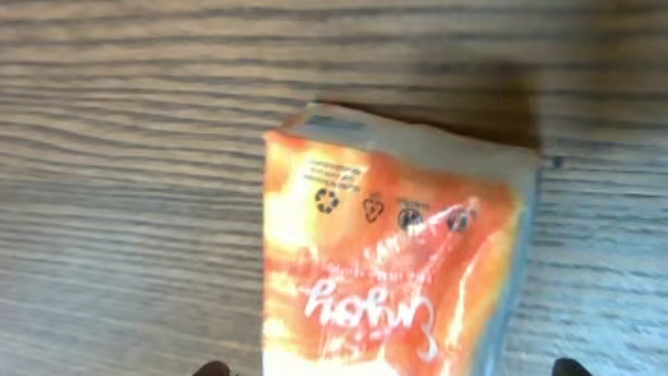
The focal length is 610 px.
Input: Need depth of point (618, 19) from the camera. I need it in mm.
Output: 107 millimetres
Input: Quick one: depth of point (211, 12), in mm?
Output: 144 millimetres
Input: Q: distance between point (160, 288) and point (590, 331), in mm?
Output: 125 millimetres
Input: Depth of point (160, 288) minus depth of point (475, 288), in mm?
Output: 79 millimetres
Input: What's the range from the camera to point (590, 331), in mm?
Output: 134 millimetres
